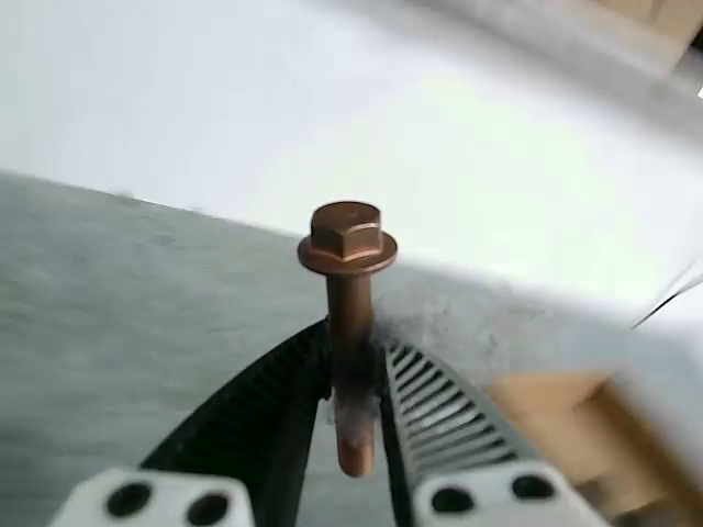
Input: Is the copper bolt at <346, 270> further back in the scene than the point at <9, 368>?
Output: no
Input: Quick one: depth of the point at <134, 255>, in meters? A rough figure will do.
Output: around 0.37 m
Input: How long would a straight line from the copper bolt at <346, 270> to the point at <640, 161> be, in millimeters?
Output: around 547 mm
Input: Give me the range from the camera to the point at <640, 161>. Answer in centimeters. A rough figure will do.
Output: around 54 cm
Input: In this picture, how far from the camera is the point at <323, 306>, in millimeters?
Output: around 402 mm
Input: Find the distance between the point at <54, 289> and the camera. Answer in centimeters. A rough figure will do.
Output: around 31 cm
